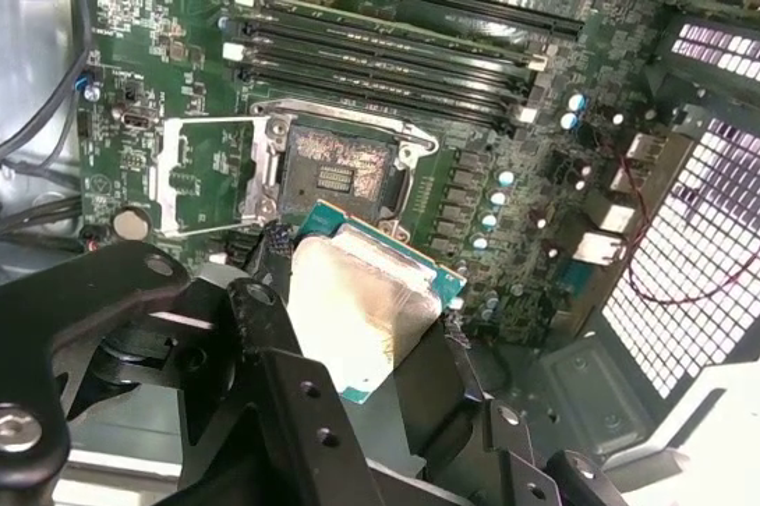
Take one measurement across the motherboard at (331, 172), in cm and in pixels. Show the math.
True size: about 29.5 cm
Edge pixels: (82, 172), (614, 172)
Apparent size = 614 - 82 = 532 px
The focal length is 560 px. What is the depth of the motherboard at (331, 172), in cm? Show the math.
Distance = focal length * true size / apparent size = 560 * 29.5 / 532 = 31.1 cm
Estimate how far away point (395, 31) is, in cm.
26.0
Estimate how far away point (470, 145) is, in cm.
30.0
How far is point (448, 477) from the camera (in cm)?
11.2
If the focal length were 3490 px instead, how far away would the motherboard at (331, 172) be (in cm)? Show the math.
Distance = focal length * true size / apparent size = 3490 * 29.5 / 532 = 193.5 cm
